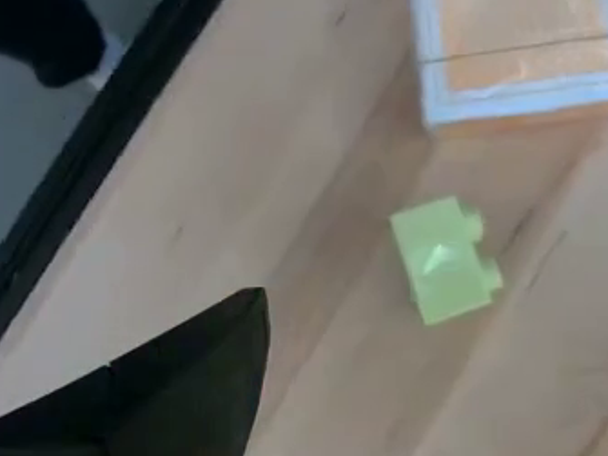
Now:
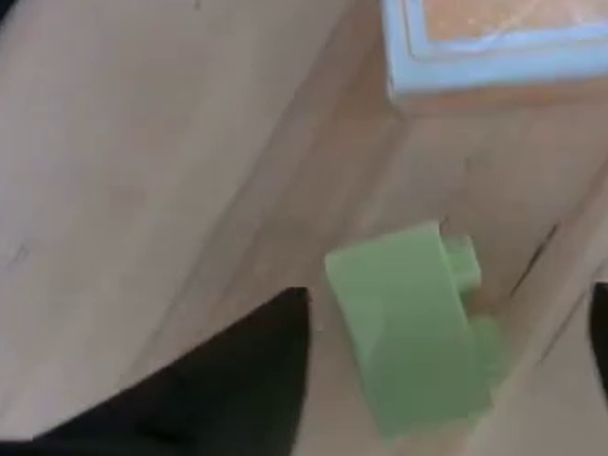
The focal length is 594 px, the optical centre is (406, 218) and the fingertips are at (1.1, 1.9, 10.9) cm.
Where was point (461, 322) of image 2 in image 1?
[473, 259]
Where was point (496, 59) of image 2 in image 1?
[491, 102]
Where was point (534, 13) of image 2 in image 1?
[515, 74]
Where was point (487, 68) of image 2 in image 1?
[485, 107]
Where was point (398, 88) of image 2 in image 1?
[430, 120]
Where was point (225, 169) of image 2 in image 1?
[317, 174]
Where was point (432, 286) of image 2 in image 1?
[455, 236]
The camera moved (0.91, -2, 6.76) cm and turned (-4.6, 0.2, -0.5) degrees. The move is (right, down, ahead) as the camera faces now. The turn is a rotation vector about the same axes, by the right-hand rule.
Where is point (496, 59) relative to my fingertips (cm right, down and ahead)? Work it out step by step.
Same point in image 1: (491, 102)
Lens distortion: small
With the camera's turn undone = (491, 102) rotated by (4.6, -0.2, 0.5) degrees = (492, 52)
Parallax in y = 52 - 59 = -7 px, too small to triangulate
Depth by eye ≈ 10.9 cm
Right of the camera = (x - centre x) · depth / focal length = (496 - 406) · 10.9 / 594 = 1.7 cm
Down from the camera = (y - centre y) · depth / focal length = (59 - 218) · 10.9 / 594 = -2.9 cm
From the fingertips = (right, down, depth) - fingertips = (1.7, -2.9, 10.9) - (1.1, 1.9, 10.9) = (0.6, -4.8, 0.0) cm
If I closed now, would that point be between the fingertips? no
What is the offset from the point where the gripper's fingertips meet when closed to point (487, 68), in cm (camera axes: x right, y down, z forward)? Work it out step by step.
Same point in image 1: (485, 107)
Lens distortion: small
With the camera's turn undone = (485, 107) rotated by (4.6, -0.2, 0.5) degrees = (486, 58)
Parallax in y = 58 - 68 = -10 px
Pixels from centre = 58 - 218 = -160 px
Depth = (focal length · move down - pixels from centre · move ahead) / parallax = (594 · (-2) - (-160) · 6.76) / (-10) = (-1188 - (-1081.6)) / (-10) = -106.4 / (-10) = 10.6 cm
Right of the camera = (x - centre x) · depth / focal length = (487 - 406) · 10.6 / 594 = 1.4 cm
Down from the camera = (y - centre y) · depth / focal length = (68 - 218) · 10.6 / 594 = -2.7 cm
From the fingertips = (right, down, depth) - fingertips = (1.4, -2.7, 10.6) - (1.1, 1.9, 10.9) = (0.3, -4.6, -0.3) cm
If I closed now, would that point be between the fingertips? no
